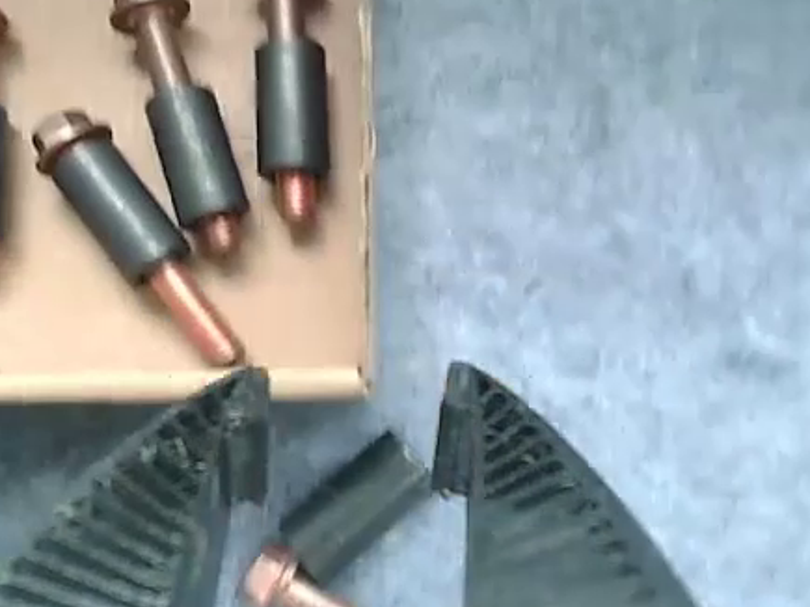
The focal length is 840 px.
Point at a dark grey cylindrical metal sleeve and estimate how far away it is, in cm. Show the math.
Position in the image: (289, 66)
Opposite edges: (290, 42), (294, 170)
Apparent size = √((294 − 290)² + (170 − 42)²) = 128 px
True size ≈ 3.3 cm
Distance from the camera = focal length × true size ÷ apparent size = 840 × 3.3 ÷ 128 = 21.7 cm
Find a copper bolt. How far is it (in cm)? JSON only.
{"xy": [280, 591], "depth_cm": 18.5}
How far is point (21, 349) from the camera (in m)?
0.212
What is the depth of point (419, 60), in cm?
22.1
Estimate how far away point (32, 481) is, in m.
0.206
